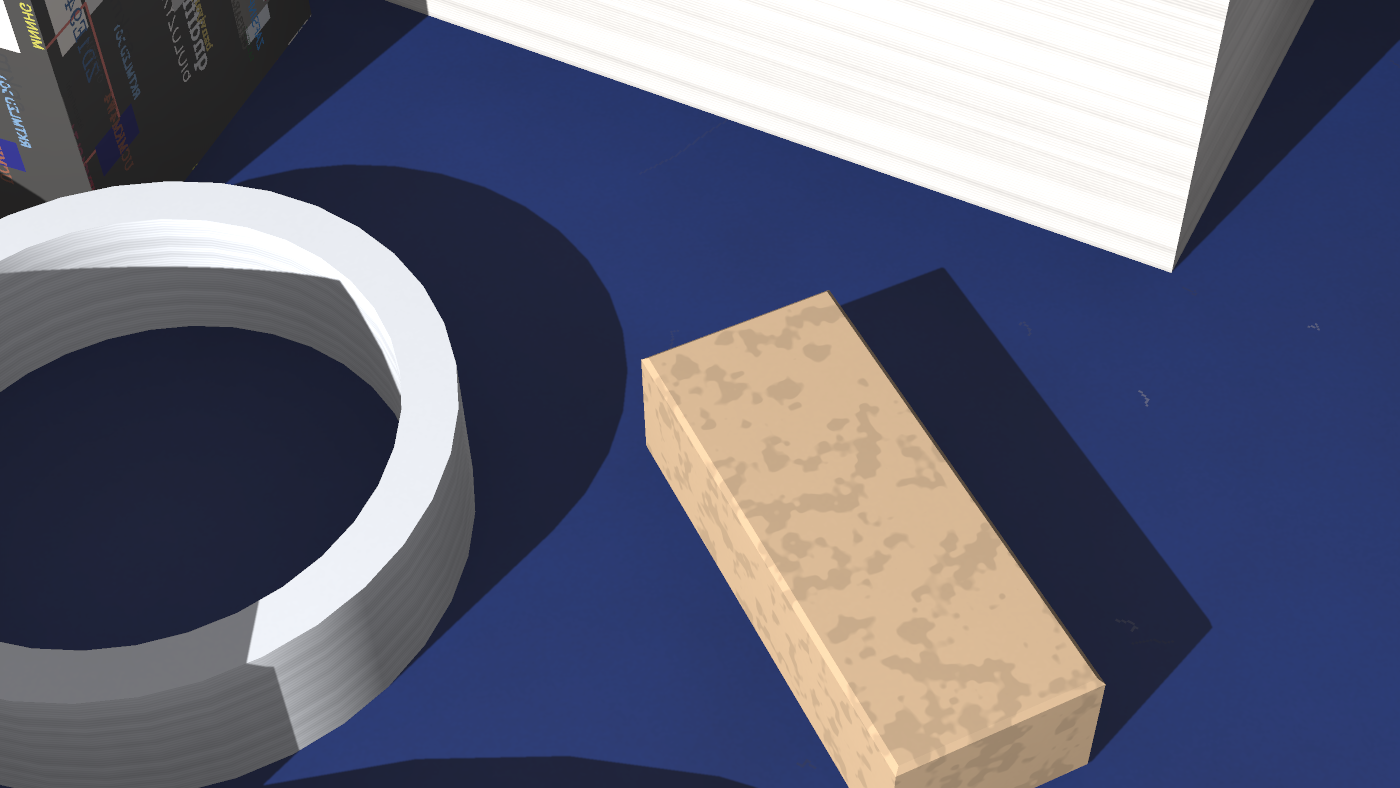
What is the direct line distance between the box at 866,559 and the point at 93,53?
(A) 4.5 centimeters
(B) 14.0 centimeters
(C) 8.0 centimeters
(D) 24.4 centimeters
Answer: B
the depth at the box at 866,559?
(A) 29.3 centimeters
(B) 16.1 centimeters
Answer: A
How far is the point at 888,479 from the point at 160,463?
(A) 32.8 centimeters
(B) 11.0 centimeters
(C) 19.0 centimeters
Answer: B
